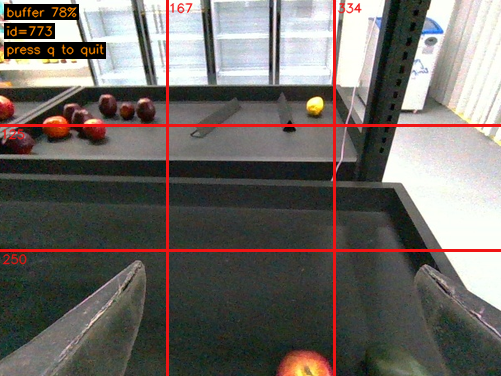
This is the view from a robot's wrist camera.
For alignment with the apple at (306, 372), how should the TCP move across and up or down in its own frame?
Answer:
6.0 centimeters right / 32.6 centimeters down.
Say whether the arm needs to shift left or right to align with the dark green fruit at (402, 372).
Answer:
Right.
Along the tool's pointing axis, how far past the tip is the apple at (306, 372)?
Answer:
17.4 centimeters.
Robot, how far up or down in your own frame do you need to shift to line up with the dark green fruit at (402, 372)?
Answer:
34.1 centimeters down.
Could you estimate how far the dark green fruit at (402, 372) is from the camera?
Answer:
42.9 centimeters.
